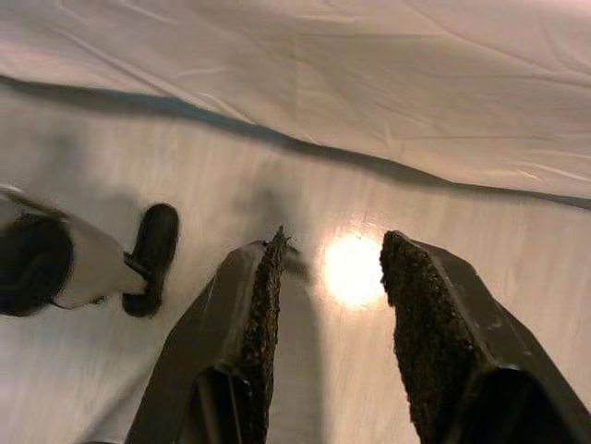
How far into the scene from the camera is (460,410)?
0.208 ft

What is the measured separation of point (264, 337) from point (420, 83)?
0.284 meters

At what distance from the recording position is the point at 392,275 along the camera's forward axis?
0.338 feet

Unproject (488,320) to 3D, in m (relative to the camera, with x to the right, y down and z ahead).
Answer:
(0.033, 0.018, 0.064)

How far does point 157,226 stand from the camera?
622 mm

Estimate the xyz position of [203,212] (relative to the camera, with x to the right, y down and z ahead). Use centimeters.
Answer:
(-15.9, -1.0, 65.9)

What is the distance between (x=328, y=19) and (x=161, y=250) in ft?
1.546

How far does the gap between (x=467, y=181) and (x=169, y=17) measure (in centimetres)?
36.7

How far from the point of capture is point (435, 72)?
279mm

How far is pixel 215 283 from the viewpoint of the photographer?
7.7 centimetres

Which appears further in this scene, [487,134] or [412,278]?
[487,134]

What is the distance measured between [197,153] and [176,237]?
0.152 m

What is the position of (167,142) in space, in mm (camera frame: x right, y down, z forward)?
(-226, -133, 668)

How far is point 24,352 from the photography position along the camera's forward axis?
0.642 meters

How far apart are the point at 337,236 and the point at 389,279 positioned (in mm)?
552

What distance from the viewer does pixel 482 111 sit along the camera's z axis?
1.032 ft

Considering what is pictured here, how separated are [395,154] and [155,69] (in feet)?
0.921

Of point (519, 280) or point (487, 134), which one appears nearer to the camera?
point (487, 134)

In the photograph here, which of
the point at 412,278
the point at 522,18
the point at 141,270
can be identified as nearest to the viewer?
the point at 412,278

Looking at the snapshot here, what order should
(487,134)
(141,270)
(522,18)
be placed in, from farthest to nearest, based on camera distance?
1. (141,270)
2. (487,134)
3. (522,18)

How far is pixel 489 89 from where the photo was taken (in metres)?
0.283

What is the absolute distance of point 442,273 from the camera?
7.5cm

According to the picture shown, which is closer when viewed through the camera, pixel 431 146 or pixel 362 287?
pixel 431 146
